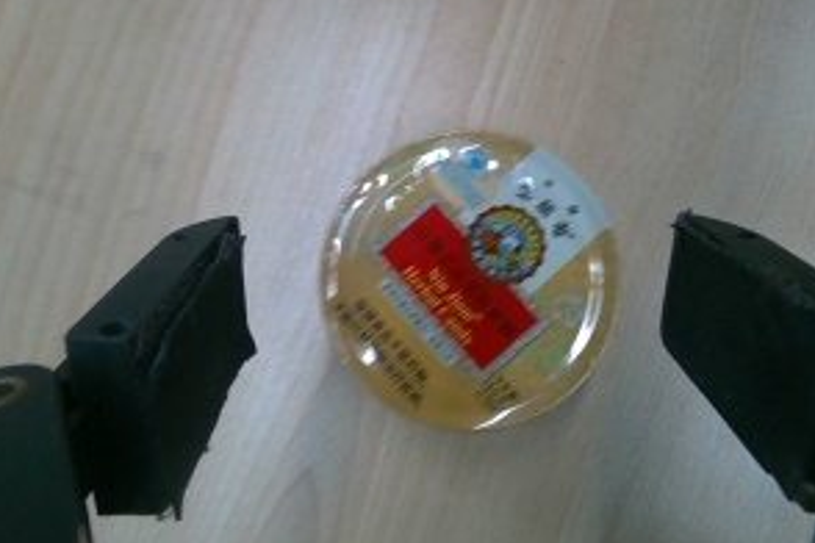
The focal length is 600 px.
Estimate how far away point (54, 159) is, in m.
0.169
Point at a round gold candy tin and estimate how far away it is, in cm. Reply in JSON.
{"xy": [469, 275], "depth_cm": 13.7}
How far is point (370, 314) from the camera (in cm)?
13.7
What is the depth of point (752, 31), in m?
0.162
